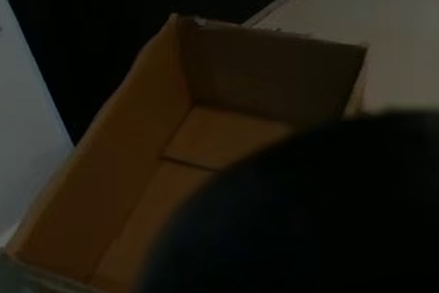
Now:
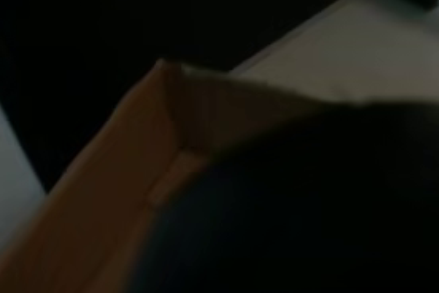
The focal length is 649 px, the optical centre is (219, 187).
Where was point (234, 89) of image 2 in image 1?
[247, 40]
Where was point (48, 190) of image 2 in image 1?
[74, 143]
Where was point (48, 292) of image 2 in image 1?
[79, 243]
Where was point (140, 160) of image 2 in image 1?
[158, 115]
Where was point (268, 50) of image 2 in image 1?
[270, 7]
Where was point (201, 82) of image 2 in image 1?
[214, 35]
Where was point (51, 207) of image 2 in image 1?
[80, 160]
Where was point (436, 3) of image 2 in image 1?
out of view
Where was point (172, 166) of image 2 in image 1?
[186, 121]
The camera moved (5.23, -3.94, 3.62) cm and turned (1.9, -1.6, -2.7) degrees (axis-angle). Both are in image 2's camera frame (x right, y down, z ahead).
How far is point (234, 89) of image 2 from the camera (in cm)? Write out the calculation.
Match in image 1: (247, 40)
Lens distortion: small
Corrected for the turn = (247, 40) rotated by (-1.9, 1.6, 2.7) degrees = (271, 64)
Parallax in x = 271 - 234 = 37 px
Pixels from centre = 271 - 219 = 52 px
Depth = (focal length * move right - pixels from centre * move ahead) / parallax = (649 * 5.23 - 52 * 3.62) / 37 = (3394.27 - 188.24) / 37 = 3206.03 / 37 = 86.6 cm
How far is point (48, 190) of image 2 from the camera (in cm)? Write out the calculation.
Match in image 1: (74, 143)
Lens distortion: small
Corrected for the turn = (74, 143) rotated by (-1.9, 1.6, 2.7) degrees = (95, 158)
Parallax in x = 95 - 48 = 47 px
Pixels from centre = 95 - 219 = -124 px
Depth = (focal length * move right - pixels from centre * move ahead) / parallax = (649 * 5.23 - (-124) * 3.62) / 47 = (3394.27 - (-448.88)) / 47 = 3843.15 / 47 = 81.8 cm
